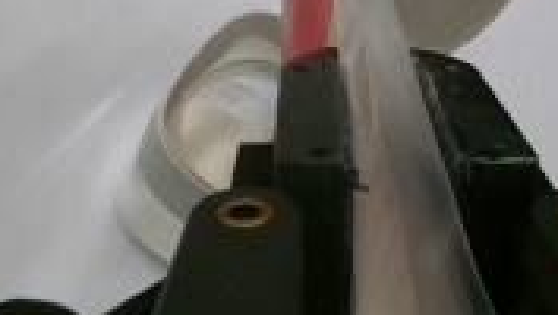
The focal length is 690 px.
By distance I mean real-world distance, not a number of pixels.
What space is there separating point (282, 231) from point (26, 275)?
0.791 feet

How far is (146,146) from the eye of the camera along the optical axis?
0.23 m

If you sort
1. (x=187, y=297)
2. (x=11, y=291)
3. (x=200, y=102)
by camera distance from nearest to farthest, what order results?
(x=187, y=297), (x=200, y=102), (x=11, y=291)

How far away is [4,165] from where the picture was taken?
299mm

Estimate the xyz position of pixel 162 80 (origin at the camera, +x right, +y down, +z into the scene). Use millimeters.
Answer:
(-57, -38, 336)

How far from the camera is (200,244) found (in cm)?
7.3

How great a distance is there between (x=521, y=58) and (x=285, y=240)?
14.75 inches

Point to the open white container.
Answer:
(238, 111)

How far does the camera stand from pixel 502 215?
8.3 centimetres

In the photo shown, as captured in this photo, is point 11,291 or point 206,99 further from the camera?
point 11,291

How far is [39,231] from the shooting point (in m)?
0.30

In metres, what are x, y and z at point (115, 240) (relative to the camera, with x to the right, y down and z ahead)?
(-0.071, 0.036, 0.305)

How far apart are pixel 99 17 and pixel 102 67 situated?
27 mm

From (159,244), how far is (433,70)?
217 mm

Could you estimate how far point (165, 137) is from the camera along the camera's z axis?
0.709 feet

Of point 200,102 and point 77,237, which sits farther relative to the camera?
point 77,237

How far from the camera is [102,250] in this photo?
0.30 meters

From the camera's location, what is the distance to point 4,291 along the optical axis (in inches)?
11.17
